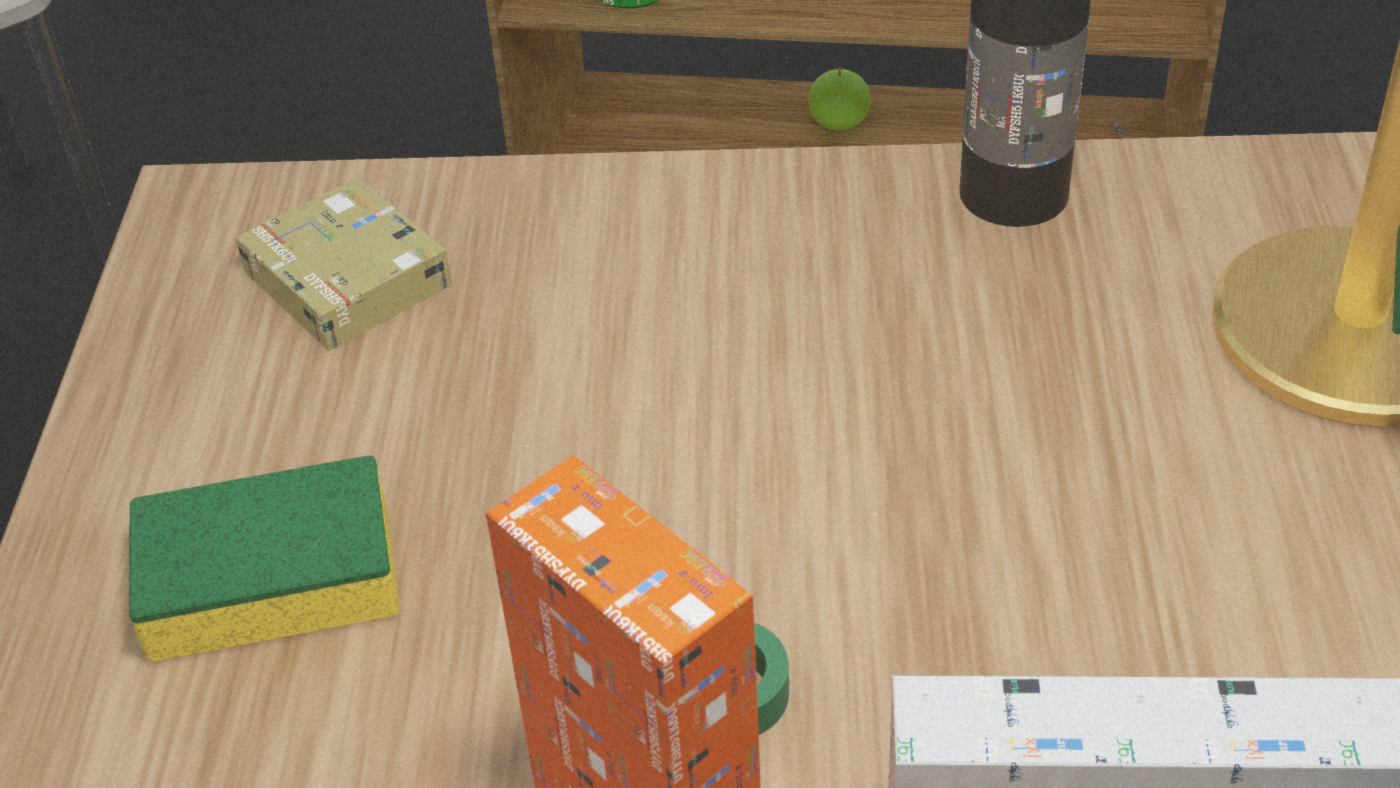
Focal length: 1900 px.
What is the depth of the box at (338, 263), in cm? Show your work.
Physical span ≈ 8.3 cm
Edge pixels: (274, 298), (414, 223)
Apparent span = √((414 - 274)² + (298 - 223)²) = 159 px
Depth = focal length · physical span / apparent span = 1900 · 8.3 / 159 = 99.2 cm
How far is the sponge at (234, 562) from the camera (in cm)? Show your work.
Physical span ≈ 11.4 cm
Edge pixels: (129, 582), (389, 535)
Apparent span = √((389 - 129)² + (582 - 535)²) = 264 px
Depth = focal length · physical span / apparent span = 1900 · 11.4 / 264 = 82.0 cm
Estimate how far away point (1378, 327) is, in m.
0.939
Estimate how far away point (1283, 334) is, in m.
0.938
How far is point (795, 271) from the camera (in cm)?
101.2
